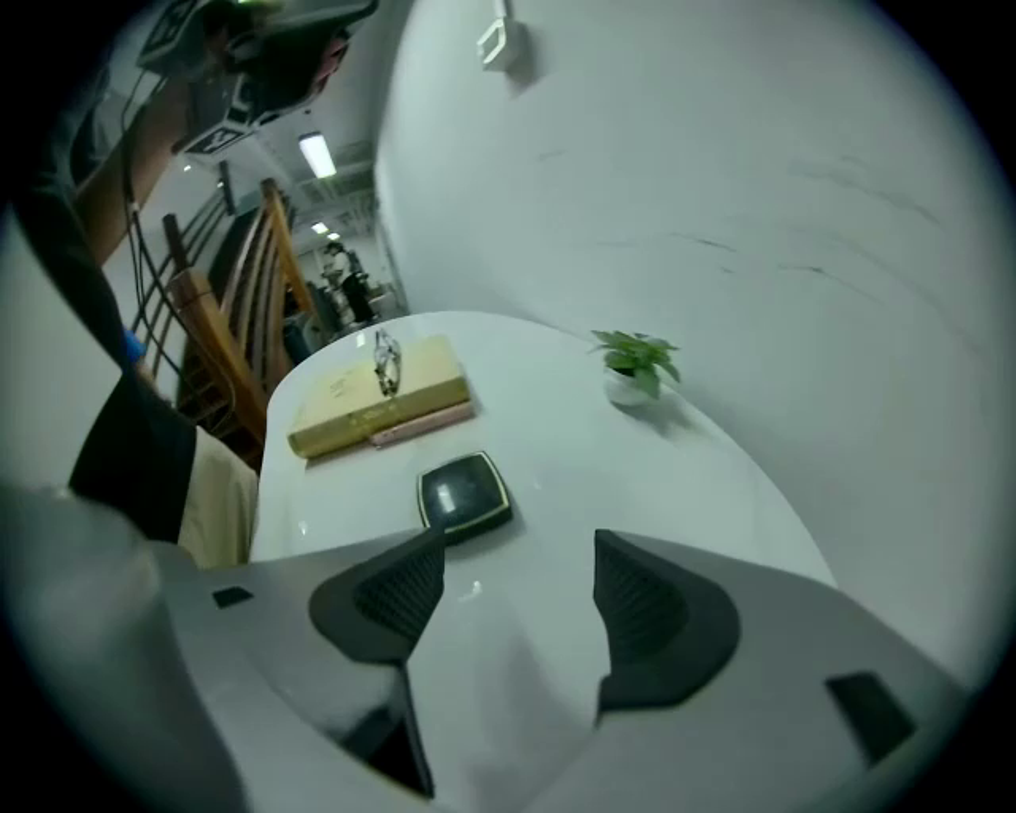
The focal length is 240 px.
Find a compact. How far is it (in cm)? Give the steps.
Position in the image: (464, 493)
Edges: (423, 516), (502, 482)
Size in the image = sqrt((502 - 423)**2 + (516 - 482)**2) = 86 px
True size ~ 6.7 cm
Distance from the camera = focal length * true size / size in the image = 240 * 6.7 / 86 = 18.7 cm
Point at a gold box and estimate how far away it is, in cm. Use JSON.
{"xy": [377, 397], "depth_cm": 25.0}
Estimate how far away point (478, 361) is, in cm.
38.6
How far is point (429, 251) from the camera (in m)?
1.083
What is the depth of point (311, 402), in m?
0.261
